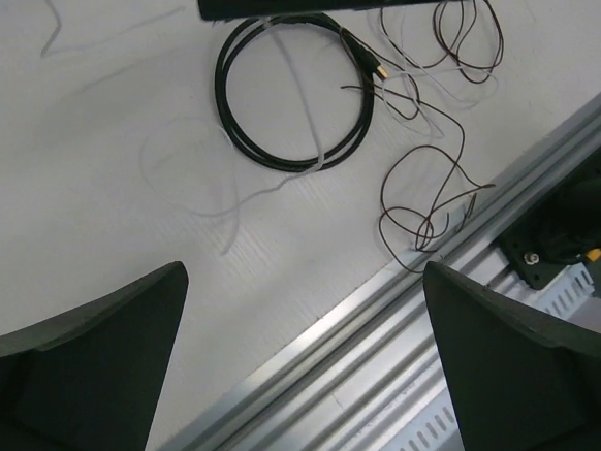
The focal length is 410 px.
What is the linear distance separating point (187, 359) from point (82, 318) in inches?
10.27

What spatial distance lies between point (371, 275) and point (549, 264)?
195mm

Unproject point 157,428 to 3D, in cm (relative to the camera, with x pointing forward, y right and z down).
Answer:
(32.4, -11.5, 16.3)

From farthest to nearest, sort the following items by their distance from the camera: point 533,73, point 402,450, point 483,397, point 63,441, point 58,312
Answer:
point 533,73, point 402,450, point 58,312, point 483,397, point 63,441

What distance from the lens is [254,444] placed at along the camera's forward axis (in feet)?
1.11

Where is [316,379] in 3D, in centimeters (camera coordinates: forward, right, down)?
(35.6, 1.4, 13.5)

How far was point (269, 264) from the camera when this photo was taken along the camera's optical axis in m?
0.36

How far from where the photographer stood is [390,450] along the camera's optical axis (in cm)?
36.2

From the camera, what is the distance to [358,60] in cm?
38.6

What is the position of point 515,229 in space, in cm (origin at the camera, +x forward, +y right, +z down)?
(40.8, 22.0, 0.4)

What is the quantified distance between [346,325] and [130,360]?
0.923 feet

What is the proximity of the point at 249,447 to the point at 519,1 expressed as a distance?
53.8cm

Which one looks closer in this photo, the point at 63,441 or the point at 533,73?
the point at 63,441

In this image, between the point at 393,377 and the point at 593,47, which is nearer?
the point at 393,377

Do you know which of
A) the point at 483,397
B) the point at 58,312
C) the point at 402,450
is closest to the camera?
the point at 483,397

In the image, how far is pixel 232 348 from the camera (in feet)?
1.13

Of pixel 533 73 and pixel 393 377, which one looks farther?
pixel 533 73

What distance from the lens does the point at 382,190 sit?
0.39 m

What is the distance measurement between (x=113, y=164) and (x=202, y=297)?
0.13 metres

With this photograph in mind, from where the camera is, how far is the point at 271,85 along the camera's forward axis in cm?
37.1

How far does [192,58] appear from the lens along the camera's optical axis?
1.172 ft

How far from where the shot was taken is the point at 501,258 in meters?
0.41

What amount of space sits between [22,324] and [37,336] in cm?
28.3
